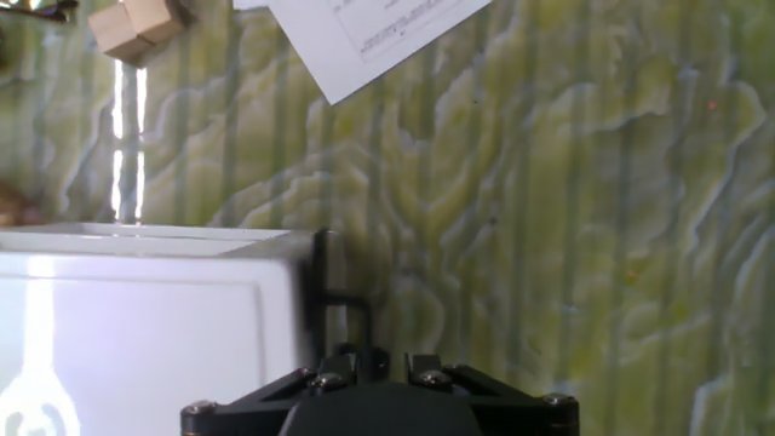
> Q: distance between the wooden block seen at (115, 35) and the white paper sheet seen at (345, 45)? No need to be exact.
17 cm
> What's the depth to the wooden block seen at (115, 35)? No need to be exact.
42 cm
